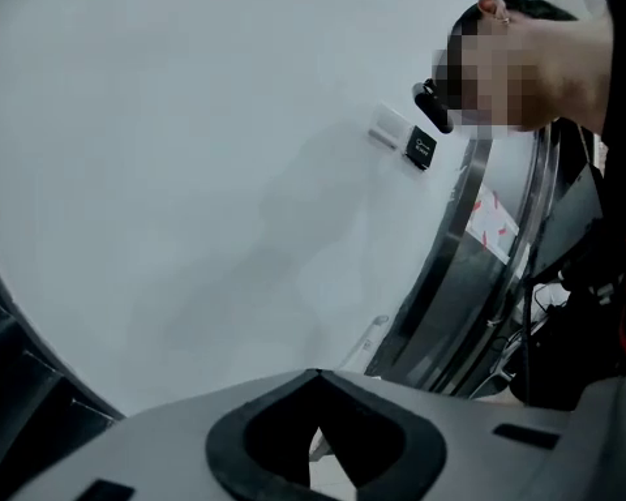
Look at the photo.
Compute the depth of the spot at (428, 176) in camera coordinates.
Around 18.7 inches.
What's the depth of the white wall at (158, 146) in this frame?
The white wall at (158, 146) sits about 13.3 inches away.
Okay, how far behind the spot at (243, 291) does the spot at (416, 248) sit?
Close to 3.0 inches.
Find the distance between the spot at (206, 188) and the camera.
That's 14.9 inches.
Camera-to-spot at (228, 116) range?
I'd estimate 14.1 inches.
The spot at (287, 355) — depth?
19.8 inches, roughly.
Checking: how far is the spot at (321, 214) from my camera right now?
17.4 inches, roughly.
